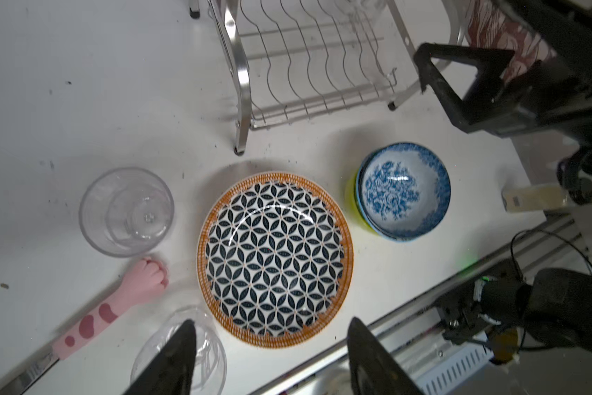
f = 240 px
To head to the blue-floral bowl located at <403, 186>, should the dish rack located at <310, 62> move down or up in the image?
Down
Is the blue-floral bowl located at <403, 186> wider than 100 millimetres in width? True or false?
True
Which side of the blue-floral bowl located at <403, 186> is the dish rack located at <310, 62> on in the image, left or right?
Left
